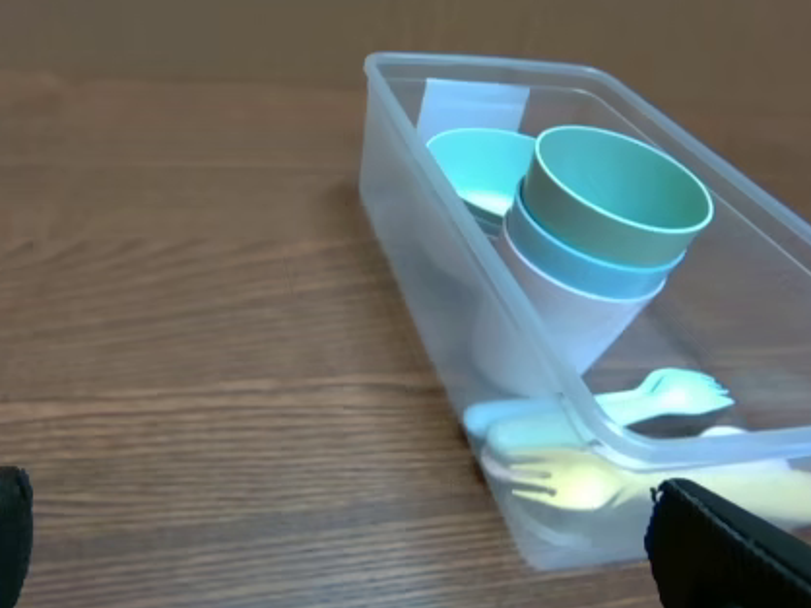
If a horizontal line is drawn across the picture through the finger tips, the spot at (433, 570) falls below it.
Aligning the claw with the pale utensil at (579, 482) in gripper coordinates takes 8.0 centimeters to the right and 8.4 centimeters down.
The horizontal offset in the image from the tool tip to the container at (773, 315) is 22.2 centimeters to the right.
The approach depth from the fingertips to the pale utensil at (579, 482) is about 9.1 centimeters.
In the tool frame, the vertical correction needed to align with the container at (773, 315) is 8.7 centimeters down.
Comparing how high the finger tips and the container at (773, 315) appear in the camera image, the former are lower.
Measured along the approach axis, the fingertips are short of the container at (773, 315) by 21.2 centimeters.
